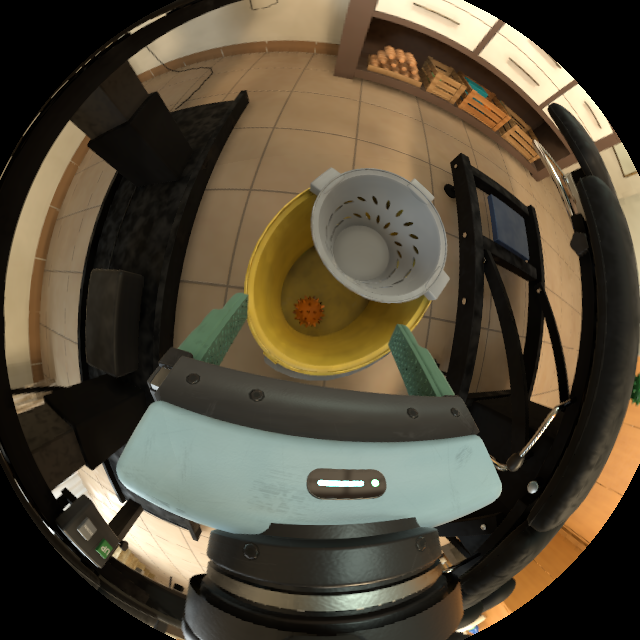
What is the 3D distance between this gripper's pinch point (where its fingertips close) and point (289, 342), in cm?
24.9

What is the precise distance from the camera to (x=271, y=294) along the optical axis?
0.427 metres

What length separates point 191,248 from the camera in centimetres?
52.0

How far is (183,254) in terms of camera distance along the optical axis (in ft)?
1.660

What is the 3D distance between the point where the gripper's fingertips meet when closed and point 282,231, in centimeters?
24.1

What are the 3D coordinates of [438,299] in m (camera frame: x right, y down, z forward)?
(0.377, -0.065, 0.597)

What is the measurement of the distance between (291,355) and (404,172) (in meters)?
0.717

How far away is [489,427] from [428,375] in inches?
21.64

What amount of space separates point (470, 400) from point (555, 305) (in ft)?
3.459

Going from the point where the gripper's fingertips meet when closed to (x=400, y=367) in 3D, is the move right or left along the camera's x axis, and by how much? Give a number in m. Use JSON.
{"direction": "right", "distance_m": 0.053}

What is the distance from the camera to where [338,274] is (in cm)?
27.5

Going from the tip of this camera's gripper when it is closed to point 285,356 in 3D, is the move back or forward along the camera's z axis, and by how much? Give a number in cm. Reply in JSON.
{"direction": "forward", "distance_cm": 15.1}

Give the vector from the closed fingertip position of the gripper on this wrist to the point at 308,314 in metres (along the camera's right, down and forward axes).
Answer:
(-0.028, -0.013, 0.332)

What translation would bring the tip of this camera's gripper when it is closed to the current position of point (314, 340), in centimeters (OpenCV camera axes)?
(-1.5, 4.8, 34.7)

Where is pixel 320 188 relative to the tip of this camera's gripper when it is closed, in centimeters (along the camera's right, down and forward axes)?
(-0.1, -19.3, 11.5)

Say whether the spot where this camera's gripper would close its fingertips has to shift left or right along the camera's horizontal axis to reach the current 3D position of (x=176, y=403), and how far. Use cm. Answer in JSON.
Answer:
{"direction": "left", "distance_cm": 4.1}

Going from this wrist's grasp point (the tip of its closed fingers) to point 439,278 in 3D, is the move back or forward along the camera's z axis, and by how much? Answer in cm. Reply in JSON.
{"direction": "forward", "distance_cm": 13.7}

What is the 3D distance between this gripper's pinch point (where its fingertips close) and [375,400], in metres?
0.093

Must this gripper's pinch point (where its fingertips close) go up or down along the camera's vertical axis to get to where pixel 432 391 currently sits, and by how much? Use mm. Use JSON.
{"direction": "down", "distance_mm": 36}

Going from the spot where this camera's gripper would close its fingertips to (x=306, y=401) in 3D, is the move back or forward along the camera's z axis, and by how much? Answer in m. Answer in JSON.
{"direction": "back", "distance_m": 0.094}
